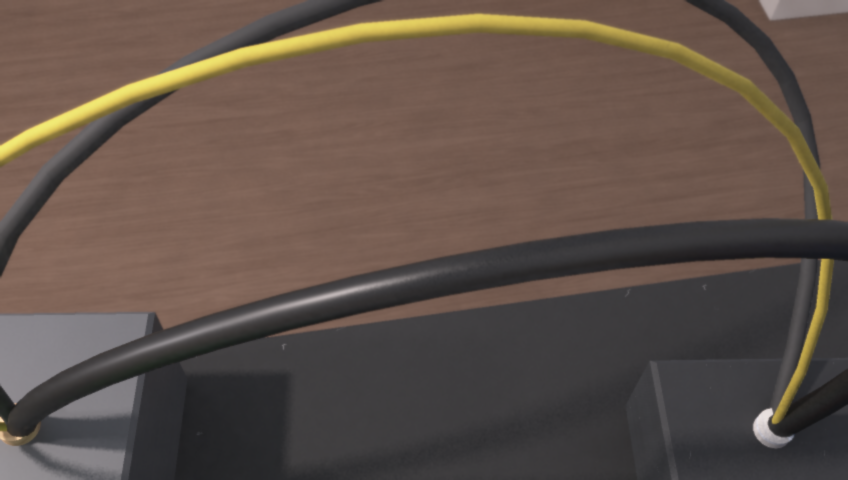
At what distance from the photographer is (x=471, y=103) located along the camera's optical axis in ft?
4.696

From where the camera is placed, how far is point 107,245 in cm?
126.6

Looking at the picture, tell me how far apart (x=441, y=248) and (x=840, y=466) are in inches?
37.45

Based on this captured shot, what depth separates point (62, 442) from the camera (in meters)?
0.318

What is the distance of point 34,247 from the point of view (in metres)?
1.261

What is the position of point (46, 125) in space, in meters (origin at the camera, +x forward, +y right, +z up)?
(0.165, -0.071, 0.022)

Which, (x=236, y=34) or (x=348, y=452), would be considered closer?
(x=236, y=34)

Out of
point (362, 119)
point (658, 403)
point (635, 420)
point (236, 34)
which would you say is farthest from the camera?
point (362, 119)

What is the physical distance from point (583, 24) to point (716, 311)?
11.60 inches

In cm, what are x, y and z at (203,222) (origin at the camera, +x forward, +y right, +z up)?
(129.1, -32.3, 2.6)

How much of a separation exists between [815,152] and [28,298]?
3.699ft

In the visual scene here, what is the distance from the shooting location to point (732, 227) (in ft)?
0.716

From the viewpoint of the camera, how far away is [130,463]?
0.316 metres

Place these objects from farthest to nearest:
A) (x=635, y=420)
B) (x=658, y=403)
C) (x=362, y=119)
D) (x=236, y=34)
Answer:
(x=362, y=119) > (x=635, y=420) > (x=658, y=403) > (x=236, y=34)

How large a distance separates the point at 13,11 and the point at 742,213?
1.258 metres

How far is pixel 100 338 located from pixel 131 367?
0.098m

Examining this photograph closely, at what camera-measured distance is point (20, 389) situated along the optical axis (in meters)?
0.329

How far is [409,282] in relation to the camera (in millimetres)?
223

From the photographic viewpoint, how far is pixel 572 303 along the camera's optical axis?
1.419ft

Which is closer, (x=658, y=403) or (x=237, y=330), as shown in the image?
(x=237, y=330)

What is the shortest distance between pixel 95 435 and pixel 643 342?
247 millimetres

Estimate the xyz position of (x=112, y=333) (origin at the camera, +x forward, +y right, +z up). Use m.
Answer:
(0.343, -0.121, -0.036)
